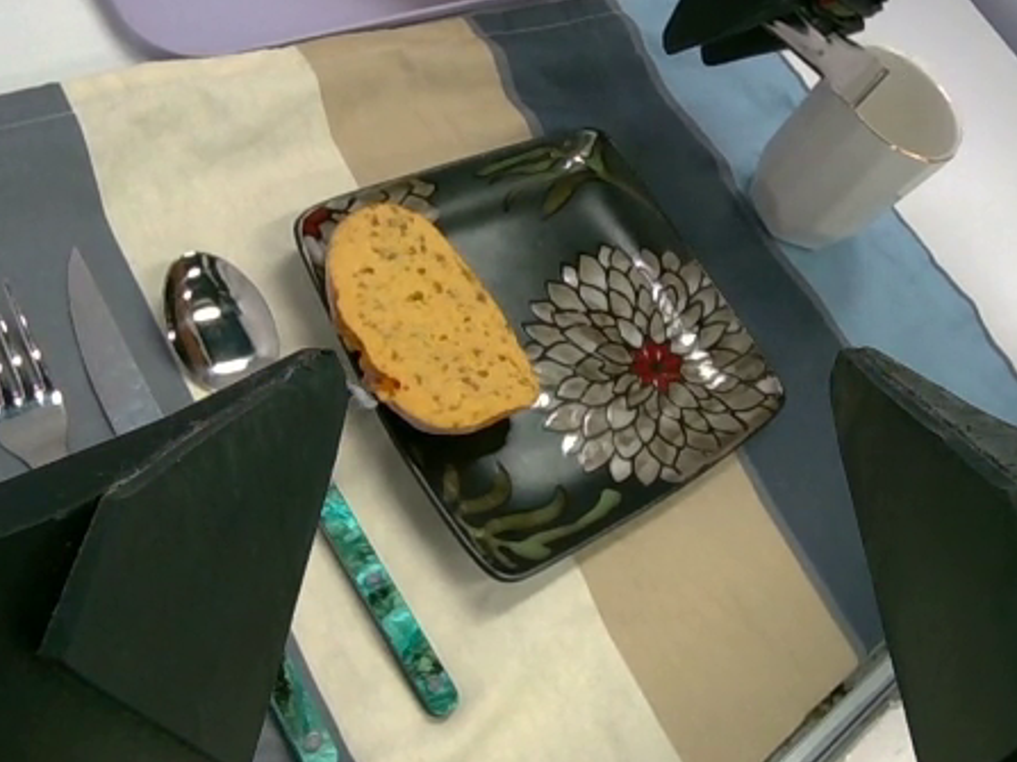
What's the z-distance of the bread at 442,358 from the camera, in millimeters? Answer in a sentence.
From the viewpoint of this photo, the bread at 442,358 is 371 millimeters away.
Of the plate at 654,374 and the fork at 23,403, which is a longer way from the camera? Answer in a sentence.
Of the plate at 654,374 and the fork at 23,403, the more distant from the viewpoint is the plate.
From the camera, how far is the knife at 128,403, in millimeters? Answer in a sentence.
The estimated depth of the knife at 128,403 from the camera is 347 millimeters.
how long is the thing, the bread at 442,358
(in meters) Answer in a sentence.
Based on the photo, the length of the bread at 442,358 is estimated at 0.110 meters.
